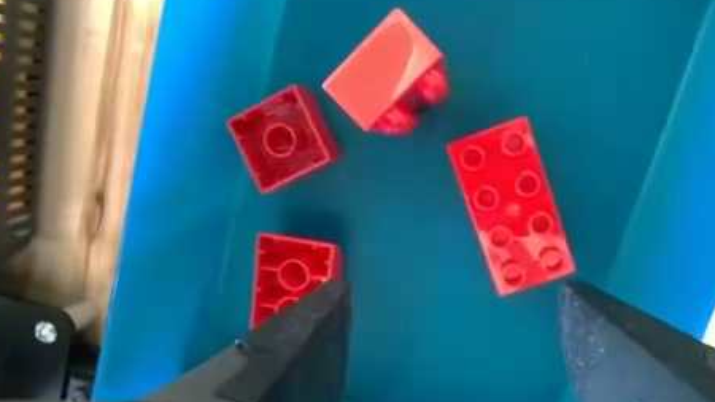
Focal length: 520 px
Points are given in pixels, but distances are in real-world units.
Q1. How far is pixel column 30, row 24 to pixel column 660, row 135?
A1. around 26.2 cm

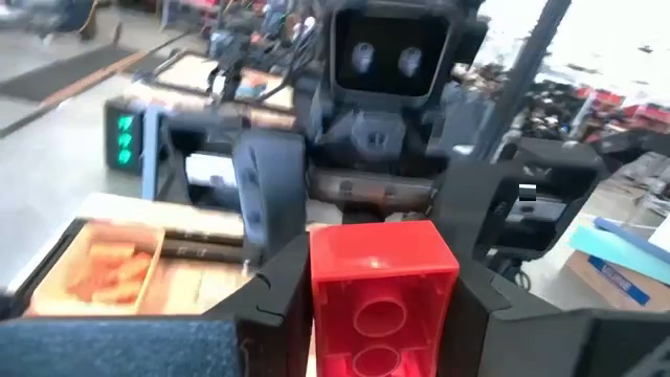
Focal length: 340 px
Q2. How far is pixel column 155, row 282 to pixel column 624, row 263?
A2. around 331.3 cm

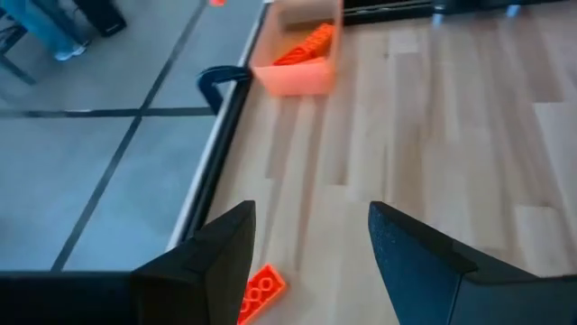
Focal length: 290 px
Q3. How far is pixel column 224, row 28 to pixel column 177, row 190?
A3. around 142.2 cm

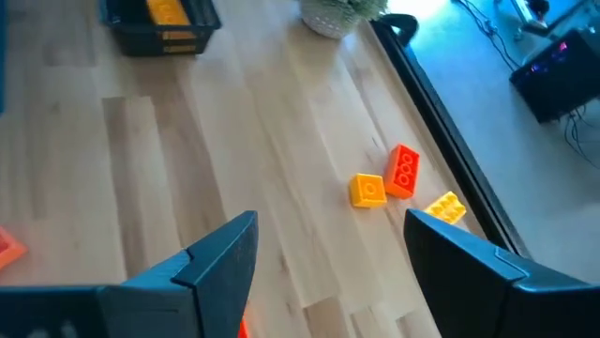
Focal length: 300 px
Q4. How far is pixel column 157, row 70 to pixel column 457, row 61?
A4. around 242.5 cm

